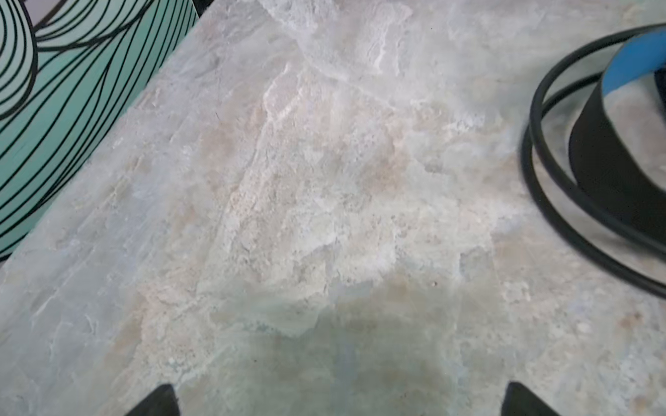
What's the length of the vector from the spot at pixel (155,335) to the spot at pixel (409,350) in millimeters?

129 millimetres

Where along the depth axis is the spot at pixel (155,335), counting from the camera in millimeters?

175 millimetres

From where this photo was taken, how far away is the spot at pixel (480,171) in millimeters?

212 millimetres

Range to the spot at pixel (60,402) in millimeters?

162 millimetres

